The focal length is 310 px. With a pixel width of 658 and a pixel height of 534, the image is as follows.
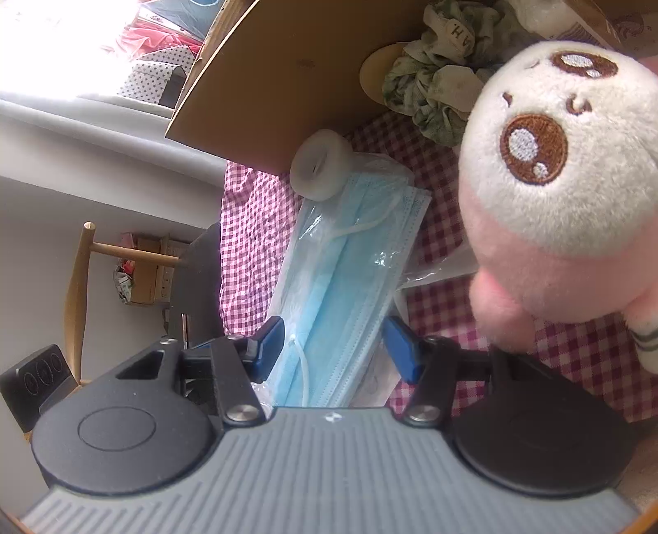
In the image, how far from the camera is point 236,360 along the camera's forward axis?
3.49 inches

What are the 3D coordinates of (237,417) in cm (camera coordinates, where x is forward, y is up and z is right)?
(6.1, -3.6, -2.2)

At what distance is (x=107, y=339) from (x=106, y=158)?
3.292 feet

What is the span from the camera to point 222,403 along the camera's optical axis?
0.216 feet

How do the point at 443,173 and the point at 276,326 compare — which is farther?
the point at 443,173

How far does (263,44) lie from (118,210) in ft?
4.186

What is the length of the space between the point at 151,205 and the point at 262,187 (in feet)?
3.601

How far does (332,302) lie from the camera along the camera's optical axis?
0.207 metres

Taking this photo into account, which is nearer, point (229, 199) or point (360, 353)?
point (360, 353)

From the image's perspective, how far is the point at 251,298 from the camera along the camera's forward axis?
0.303 m

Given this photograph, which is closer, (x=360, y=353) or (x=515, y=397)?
(x=515, y=397)

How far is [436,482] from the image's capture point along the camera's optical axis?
0.042 m

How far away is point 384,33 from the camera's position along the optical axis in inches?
5.44

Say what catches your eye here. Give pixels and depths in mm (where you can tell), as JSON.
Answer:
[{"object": "mask pack", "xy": [341, 279], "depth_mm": 205}, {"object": "green scrunchie", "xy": [436, 86]}, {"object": "white foam ring", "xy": [324, 164]}]

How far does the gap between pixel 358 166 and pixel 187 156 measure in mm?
1194

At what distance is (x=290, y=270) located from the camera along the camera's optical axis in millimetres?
248

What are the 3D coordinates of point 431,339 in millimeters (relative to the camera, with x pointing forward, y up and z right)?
(104, -29, 36)

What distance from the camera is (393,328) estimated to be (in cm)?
12.7
